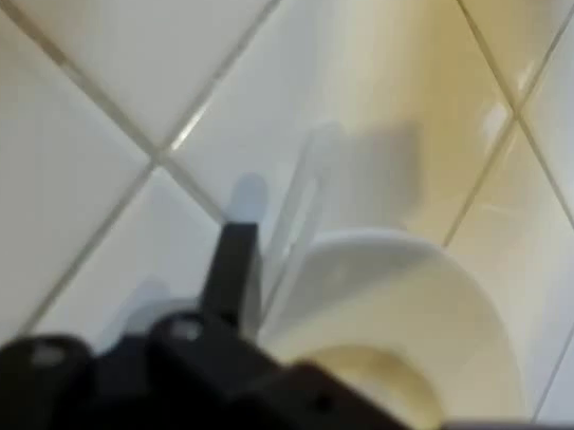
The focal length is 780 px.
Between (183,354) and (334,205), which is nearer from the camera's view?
(183,354)

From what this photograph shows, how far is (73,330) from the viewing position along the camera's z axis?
6.87 inches

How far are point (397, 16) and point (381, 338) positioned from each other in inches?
3.88

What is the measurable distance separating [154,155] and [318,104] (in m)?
0.056

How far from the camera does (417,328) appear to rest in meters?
0.242

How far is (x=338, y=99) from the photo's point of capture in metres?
0.221

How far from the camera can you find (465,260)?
28.2 cm

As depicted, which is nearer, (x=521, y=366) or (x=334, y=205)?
(x=334, y=205)

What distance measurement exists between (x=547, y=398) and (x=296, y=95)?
0.702ft

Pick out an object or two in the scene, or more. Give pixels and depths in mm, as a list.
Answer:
- plate (482, 332): 260 mm

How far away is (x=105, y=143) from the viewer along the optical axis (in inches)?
6.77

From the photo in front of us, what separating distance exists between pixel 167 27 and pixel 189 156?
0.102 feet

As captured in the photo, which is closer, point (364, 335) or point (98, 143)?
point (98, 143)

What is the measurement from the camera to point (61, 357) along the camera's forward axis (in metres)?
0.109

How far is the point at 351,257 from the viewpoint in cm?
21.7

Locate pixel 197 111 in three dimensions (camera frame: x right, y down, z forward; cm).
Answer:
(-2.2, -2.5, 18.8)

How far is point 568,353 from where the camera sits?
357mm

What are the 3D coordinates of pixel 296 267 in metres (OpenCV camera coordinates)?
(0.003, 0.014, 0.209)
